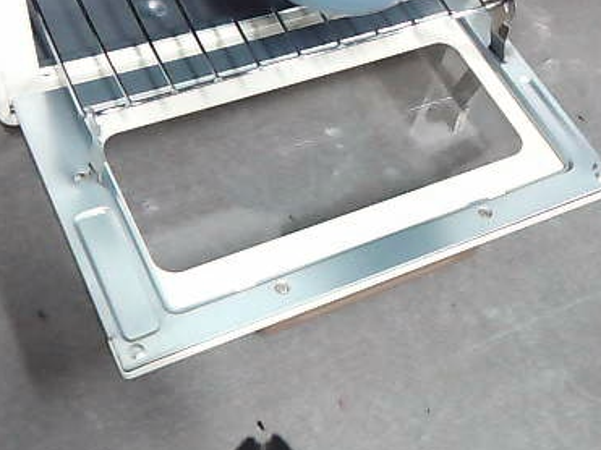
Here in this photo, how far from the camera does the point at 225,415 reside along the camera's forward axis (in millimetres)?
358

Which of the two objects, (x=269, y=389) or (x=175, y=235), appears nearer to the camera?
(x=269, y=389)

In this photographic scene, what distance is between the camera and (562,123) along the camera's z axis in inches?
17.25

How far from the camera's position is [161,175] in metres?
0.426

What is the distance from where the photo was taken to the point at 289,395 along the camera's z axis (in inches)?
14.52

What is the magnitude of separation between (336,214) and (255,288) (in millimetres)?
100

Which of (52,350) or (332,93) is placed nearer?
(52,350)

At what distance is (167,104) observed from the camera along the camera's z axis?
40.9cm

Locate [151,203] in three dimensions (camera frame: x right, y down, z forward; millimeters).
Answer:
(-84, -12, 415)

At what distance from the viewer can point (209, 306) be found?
339 millimetres

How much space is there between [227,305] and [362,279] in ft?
0.224

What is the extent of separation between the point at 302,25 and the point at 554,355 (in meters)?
0.238

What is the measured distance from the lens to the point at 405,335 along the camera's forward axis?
39.8 cm

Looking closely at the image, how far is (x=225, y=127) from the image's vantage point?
0.452m

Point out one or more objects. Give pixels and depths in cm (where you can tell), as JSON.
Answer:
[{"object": "door", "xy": [334, 167], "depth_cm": 44.9}, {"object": "rack", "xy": [141, 4]}]

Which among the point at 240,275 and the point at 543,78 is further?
the point at 543,78

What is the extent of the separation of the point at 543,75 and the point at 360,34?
0.478 ft

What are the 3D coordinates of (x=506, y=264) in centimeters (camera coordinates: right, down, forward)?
(11.9, 2.3, 43.3)
